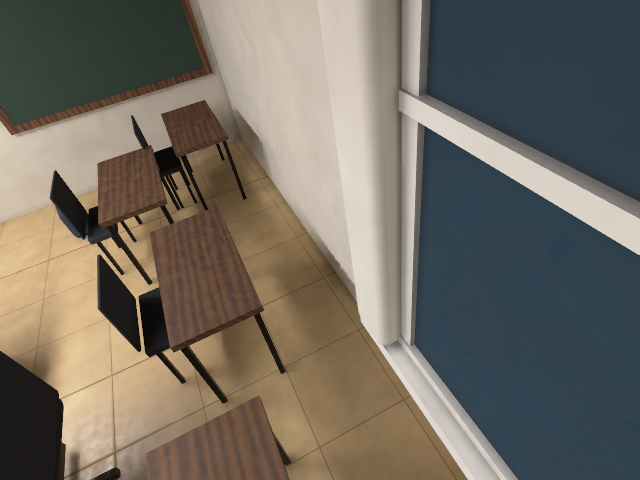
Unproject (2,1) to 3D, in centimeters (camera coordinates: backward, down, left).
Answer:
(-293.2, -186.3, 248.0)

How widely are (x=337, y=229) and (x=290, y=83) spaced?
2.758ft

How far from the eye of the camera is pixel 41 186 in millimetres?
3839

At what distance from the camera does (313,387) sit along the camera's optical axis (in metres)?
2.122

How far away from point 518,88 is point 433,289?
2.315 feet

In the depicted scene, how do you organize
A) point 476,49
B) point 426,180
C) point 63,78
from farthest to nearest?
point 63,78 > point 426,180 > point 476,49

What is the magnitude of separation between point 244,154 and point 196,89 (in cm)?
80.8

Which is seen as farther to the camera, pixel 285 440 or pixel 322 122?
pixel 285 440

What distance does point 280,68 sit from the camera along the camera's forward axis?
1994mm

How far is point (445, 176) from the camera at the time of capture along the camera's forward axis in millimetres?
887

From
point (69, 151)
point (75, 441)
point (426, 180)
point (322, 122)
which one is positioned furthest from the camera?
point (69, 151)

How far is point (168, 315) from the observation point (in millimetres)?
1798

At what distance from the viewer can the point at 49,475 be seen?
144.3 centimetres

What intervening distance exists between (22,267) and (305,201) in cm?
262.2

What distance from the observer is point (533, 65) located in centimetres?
56.8

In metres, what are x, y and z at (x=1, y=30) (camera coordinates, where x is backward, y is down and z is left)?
(-3.026, -1.688, 2.567)

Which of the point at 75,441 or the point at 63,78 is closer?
the point at 75,441

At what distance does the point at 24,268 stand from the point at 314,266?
258.7 cm

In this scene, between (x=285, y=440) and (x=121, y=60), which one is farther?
(x=121, y=60)

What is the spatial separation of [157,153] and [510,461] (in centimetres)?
350.9

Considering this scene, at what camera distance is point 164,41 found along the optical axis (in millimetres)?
3538

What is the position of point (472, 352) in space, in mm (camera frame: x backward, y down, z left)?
(-1116, 335, -453)

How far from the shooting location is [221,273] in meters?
1.948
